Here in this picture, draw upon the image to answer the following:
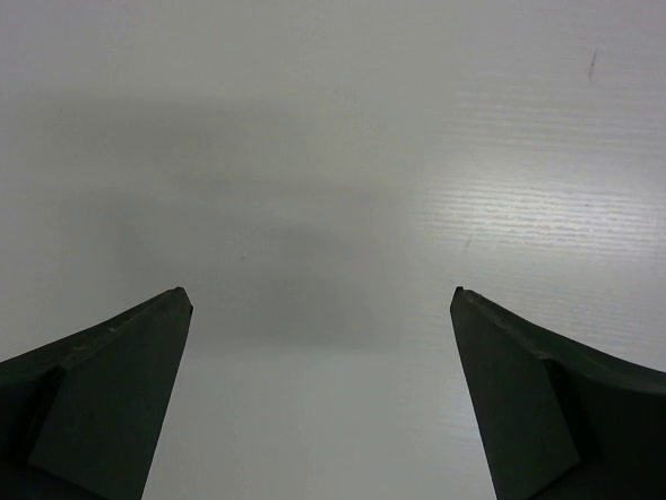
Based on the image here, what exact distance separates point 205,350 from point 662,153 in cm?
27.1

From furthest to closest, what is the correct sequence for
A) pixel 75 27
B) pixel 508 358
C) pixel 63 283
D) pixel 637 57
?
pixel 63 283 > pixel 75 27 > pixel 637 57 > pixel 508 358

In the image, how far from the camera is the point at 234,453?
268 mm

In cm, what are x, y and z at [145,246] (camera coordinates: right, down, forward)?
(-10.8, -0.2, 25.4)

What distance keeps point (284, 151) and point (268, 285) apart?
0.075m

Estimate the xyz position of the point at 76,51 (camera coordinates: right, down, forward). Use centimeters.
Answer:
(-14.2, -11.0, 24.2)

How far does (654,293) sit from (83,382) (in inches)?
10.56

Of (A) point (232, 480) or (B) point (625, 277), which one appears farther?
(A) point (232, 480)

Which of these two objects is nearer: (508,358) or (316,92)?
(508,358)

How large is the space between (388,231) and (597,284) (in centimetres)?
11.7

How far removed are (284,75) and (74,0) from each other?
0.403ft

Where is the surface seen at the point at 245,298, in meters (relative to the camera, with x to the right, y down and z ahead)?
(-0.050, 0.027, 0.254)

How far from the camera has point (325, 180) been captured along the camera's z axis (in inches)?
9.50

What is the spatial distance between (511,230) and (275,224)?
12.9 centimetres

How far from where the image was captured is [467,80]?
22.8cm

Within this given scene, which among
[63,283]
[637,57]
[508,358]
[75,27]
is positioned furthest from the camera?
[63,283]

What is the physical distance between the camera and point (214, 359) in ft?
0.856

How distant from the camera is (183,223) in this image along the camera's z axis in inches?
9.87

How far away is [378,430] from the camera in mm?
259

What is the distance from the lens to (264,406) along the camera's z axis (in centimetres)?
26.3

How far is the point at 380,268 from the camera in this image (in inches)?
9.67

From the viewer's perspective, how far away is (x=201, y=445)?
0.884 feet

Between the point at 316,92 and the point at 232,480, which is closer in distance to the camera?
the point at 316,92
